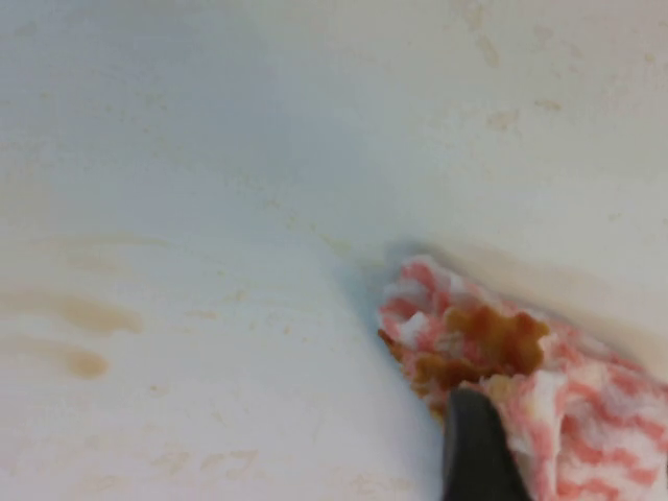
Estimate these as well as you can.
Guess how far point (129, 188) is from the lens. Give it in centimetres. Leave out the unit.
29.6
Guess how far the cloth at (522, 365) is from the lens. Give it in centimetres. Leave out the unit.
22.8
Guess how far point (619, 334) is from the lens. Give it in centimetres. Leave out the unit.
25.7
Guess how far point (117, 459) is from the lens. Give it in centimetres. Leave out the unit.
27.3
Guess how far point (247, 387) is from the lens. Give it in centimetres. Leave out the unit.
27.1
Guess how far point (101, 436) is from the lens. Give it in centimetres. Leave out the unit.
27.6
